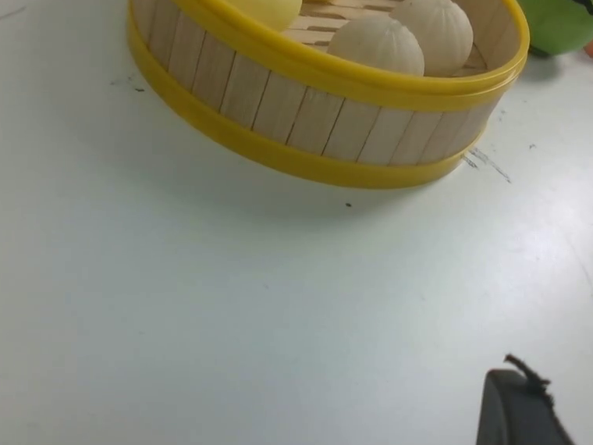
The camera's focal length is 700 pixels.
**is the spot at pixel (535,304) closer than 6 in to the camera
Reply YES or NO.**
NO

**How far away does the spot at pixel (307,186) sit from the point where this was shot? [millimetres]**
357 mm

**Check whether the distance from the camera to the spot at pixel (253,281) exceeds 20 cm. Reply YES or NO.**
YES

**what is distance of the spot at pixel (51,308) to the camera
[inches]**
10.3 in

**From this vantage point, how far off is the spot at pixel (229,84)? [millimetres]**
338 mm

